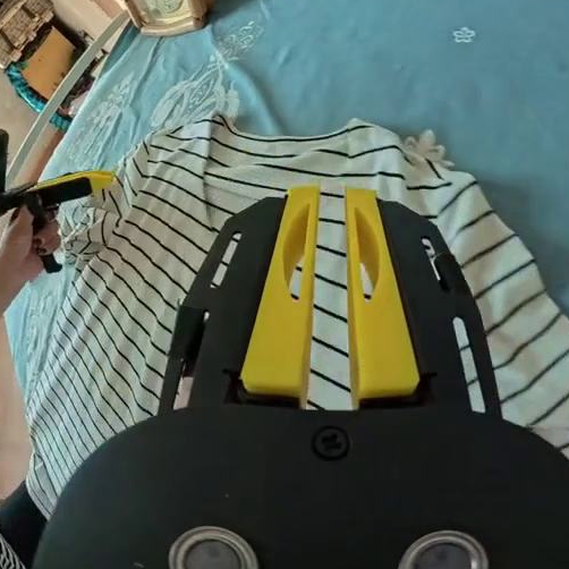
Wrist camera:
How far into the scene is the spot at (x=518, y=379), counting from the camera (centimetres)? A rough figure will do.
Approximately 23 centimetres
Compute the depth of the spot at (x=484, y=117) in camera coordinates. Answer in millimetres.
Approximately 279 millimetres
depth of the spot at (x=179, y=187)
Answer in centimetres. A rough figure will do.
Approximately 51 centimetres
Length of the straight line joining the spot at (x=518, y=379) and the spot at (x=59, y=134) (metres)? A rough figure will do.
Approximately 4.47 metres
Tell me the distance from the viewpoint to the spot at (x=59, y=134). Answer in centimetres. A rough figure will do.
Approximately 306 centimetres
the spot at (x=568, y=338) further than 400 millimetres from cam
No
